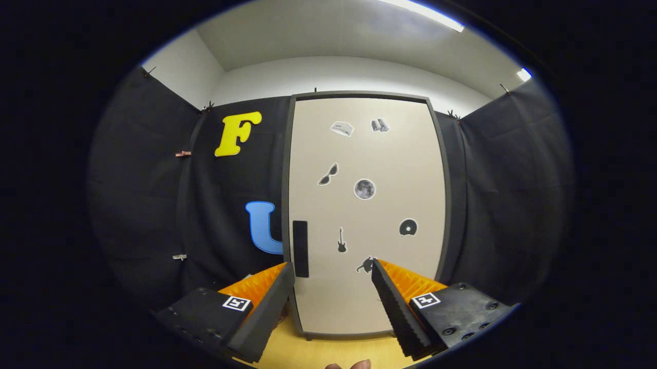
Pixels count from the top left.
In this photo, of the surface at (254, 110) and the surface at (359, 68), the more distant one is the surface at (359, 68).
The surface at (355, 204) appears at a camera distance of 0.319 m.
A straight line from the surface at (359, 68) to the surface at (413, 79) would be 0.472 m long.
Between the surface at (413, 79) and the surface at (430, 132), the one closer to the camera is the surface at (430, 132).
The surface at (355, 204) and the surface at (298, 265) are 0.186 m apart.
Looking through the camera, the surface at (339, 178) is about 0.324 m away.
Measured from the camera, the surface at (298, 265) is 0.310 m away.
